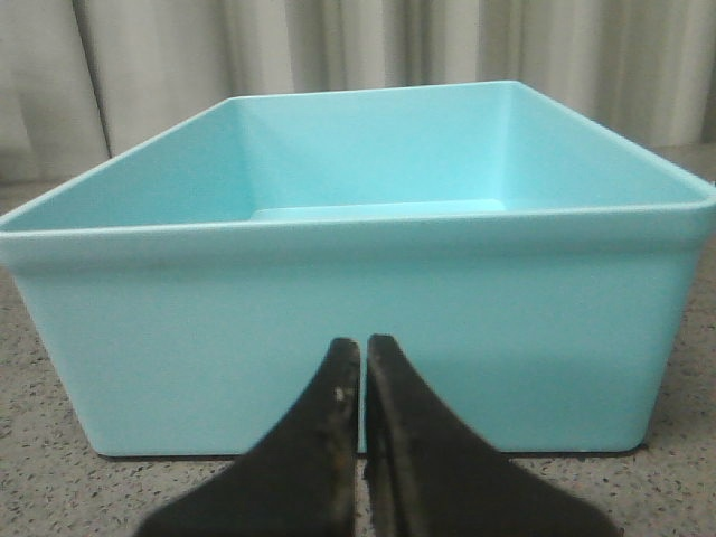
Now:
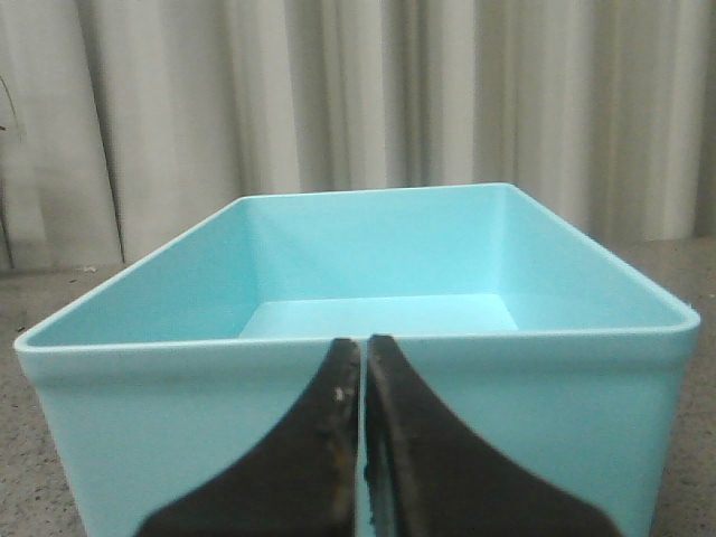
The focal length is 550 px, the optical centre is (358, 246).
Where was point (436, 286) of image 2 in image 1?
[436, 192]
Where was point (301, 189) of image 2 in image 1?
[294, 94]
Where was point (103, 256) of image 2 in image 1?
[91, 167]
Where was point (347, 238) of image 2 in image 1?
[343, 142]
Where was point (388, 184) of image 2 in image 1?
[387, 88]
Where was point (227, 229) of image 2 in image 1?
[216, 130]
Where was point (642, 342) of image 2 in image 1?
[659, 220]
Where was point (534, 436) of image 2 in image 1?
[537, 321]
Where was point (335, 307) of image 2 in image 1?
[331, 213]
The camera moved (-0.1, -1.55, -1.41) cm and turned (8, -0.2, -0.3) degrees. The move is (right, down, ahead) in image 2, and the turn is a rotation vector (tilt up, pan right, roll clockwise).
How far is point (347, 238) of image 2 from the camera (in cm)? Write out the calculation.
In image 1: (343, 142)
Lens distortion: small
With the camera's turn undone = (343, 142) rotated by (-8, 0.2, 0.3) degrees = (345, 220)
Disparity in y = 220 - 238 = -18 px
Pixels from centre = 220 - 246 = -26 px
Depth = (focal length · move down - pixels from centre · move ahead) / disparity = (550 · (-1.55) - (-26) · (-1.41)) / (-18) = (-852.5 - 36.66) / (-18) = -889.16 / (-18) = 49.4 cm
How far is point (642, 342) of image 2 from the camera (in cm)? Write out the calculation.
In image 1: (659, 220)
Lens distortion: small
With the camera's turn undone = (659, 220) rotated by (-8, 0.2, 0.3) degrees = (662, 299)
Disparity in y = 299 - 342 = -43 px
Pixels from centre = 299 - 246 = 53 px
Depth = (focal length · move down - pixels from centre · move ahead) / disparity = (550 · (-1.55) - 53 · (-1.41)) / (-43) = (-852.5 - (-74.73)) / (-43) = -777.77 / (-43) = 18.1 cm
